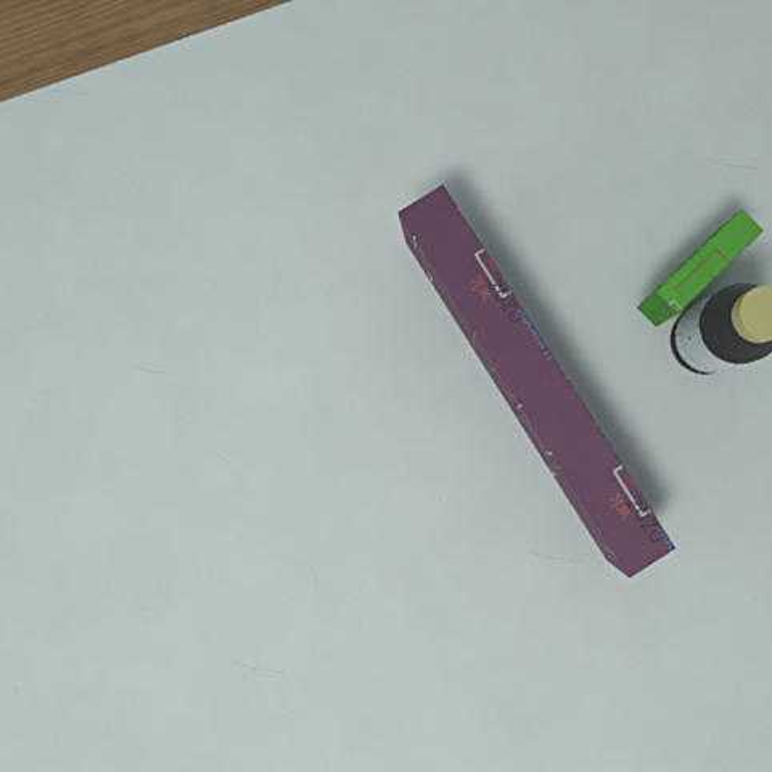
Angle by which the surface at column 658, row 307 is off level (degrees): 90
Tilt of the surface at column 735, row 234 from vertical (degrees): 90
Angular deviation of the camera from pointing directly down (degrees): 7
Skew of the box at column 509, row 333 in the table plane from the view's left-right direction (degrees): 58
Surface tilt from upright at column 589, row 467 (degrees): 90
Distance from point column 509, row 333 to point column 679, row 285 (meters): 0.11
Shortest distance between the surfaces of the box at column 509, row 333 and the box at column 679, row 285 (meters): 0.08
